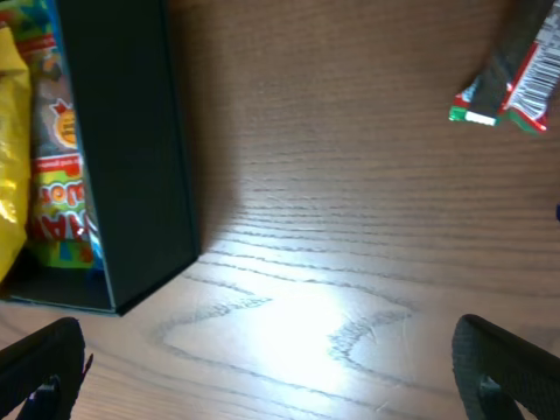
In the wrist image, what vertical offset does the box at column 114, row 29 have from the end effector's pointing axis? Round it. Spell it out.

Up by seven centimetres

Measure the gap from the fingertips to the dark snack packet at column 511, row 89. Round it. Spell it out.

Fourteen centimetres

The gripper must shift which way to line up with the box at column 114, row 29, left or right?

Left

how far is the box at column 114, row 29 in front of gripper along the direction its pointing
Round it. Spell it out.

Thirteen centimetres

